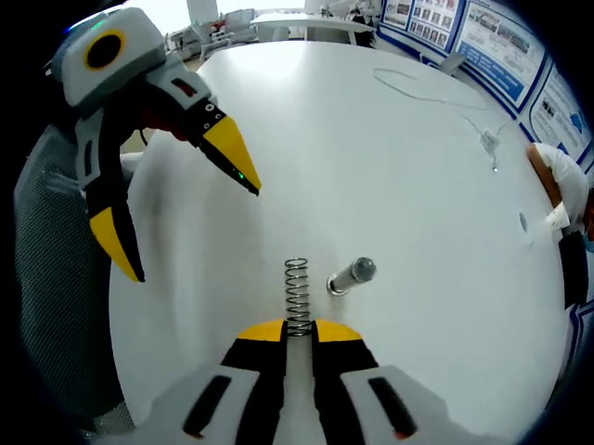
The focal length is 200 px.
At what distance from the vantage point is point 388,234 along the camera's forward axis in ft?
0.497

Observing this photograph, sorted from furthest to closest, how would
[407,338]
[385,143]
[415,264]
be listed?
[385,143], [415,264], [407,338]

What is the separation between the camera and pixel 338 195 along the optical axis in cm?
16.5

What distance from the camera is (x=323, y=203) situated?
16.1 centimetres

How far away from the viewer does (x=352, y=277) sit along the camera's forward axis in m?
0.086

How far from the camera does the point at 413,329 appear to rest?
120mm

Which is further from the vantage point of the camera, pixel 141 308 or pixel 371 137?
pixel 371 137

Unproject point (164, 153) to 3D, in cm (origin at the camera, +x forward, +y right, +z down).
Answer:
(18.6, -16.8, -9.4)

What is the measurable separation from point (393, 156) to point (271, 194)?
13.9cm

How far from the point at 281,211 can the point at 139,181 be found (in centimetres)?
18.3

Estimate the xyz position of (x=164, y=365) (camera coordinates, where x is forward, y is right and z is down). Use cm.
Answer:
(10.1, -11.1, 11.2)

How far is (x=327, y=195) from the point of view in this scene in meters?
0.164

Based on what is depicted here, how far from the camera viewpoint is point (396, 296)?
5.17 inches

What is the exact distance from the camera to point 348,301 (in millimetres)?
130

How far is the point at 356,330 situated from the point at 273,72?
0.400 meters

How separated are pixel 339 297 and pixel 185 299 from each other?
4.60 inches

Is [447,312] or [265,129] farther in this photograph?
[265,129]

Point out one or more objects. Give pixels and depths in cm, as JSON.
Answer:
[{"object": "upright metal pin", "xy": [352, 275], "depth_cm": 8.5}, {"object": "spring", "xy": [297, 292], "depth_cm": 13.1}]
